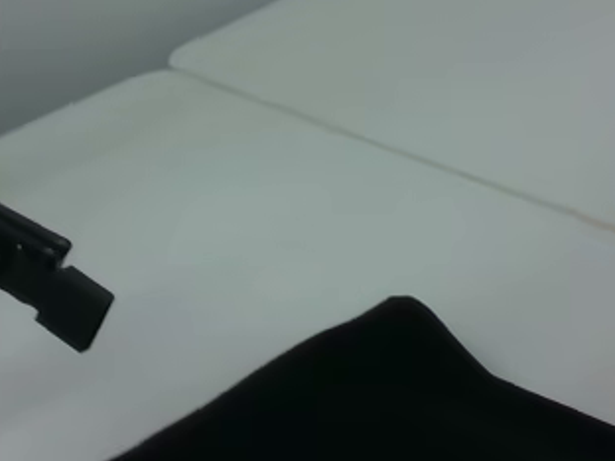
Range to point 278,410?
a. 27 centimeters
b. 9 centimeters
c. 16 centimeters
d. 46 centimeters
d. 46 centimeters

In this picture, how far from the camera is point 10,373?
a. 122 centimeters
b. 186 centimeters
c. 80 centimeters
d. 52 centimeters
d. 52 centimeters

Give an estimate of the distance between point 548,402 and point 66,201.
a. 17 centimeters
b. 33 centimeters
b. 33 centimeters

How much extra depth does point 170,225 have over point 46,373?
a. 9 centimeters
b. 19 centimeters
c. 5 centimeters
a. 9 centimeters

Find the depth of point 231,152.
a. 67 centimeters
b. 39 centimeters
a. 67 centimeters

Point 66,201 — depth?
a. 66 centimeters
b. 20 centimeters
c. 36 centimeters
a. 66 centimeters

distance from camera to point 548,402?
a. 23 centimeters
b. 44 centimeters
b. 44 centimeters

